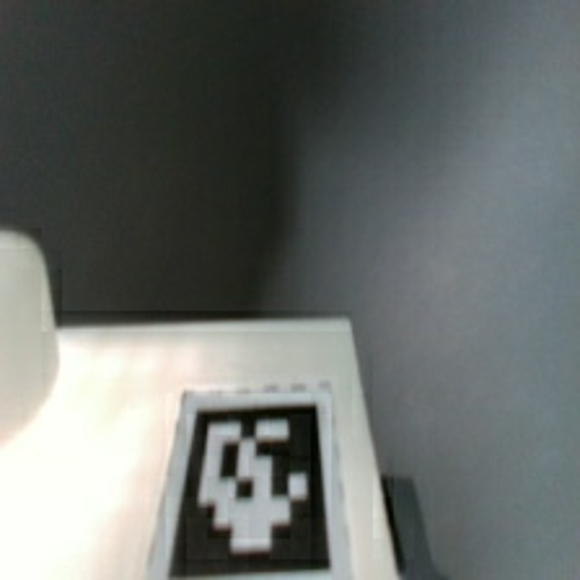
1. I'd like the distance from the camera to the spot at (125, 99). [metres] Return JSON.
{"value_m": 0.100}
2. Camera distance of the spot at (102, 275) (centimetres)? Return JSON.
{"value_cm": 11.1}
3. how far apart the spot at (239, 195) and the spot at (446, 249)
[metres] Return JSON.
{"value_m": 0.057}
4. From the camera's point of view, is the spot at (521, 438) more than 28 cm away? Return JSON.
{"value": false}
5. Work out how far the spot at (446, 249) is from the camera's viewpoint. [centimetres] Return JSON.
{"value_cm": 11.3}
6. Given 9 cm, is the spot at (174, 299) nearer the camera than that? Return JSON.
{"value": false}
